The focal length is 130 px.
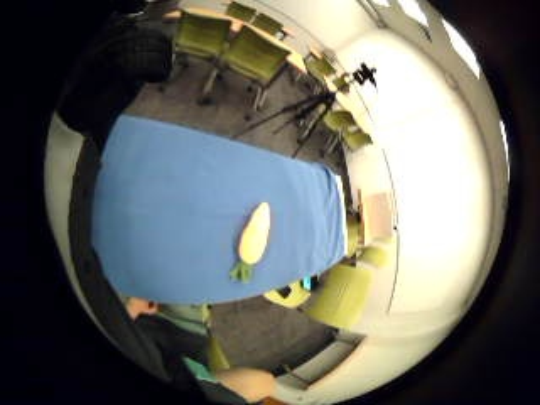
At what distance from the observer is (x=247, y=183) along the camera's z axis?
13.82 inches

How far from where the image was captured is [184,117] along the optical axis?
919mm

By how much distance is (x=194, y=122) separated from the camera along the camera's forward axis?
978 mm
